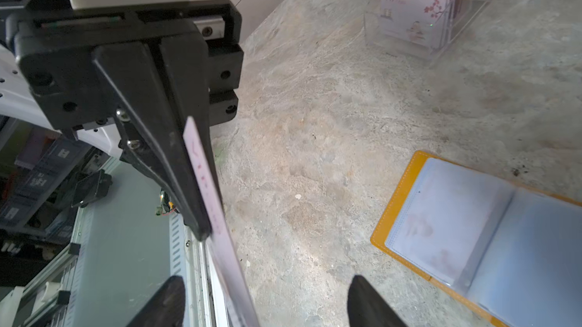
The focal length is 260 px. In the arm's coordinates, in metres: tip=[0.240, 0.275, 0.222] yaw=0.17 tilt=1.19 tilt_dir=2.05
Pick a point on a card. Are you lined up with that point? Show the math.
Card: at (236, 274)
Where the gripper would land, going straight down: (258, 292)
Error right in the image ≈ -0.004 m
Error up in the image ≈ 0.005 m
Image right, in the arm's axes = (cos(yaw), sin(yaw)) = (cos(0.17), sin(0.17)) = (0.986, 0.169)
Image up, in the arm's axes = (-sin(yaw), cos(yaw)) = (-0.169, 0.986)
Move = error right × image right + error up × image up = -0.004 × (0.986, 0.169) + 0.005 × (-0.169, 0.986) = (-0.005, 0.004) m
New position = tip + move = (0.240, 0.275) + (-0.005, 0.004) = (0.235, 0.279) m
Distance to move = √((-0.005)² + 0.004²) = 0.006 m
Lined up (within 0.02 m)? 0.006 < 0.02, so yes
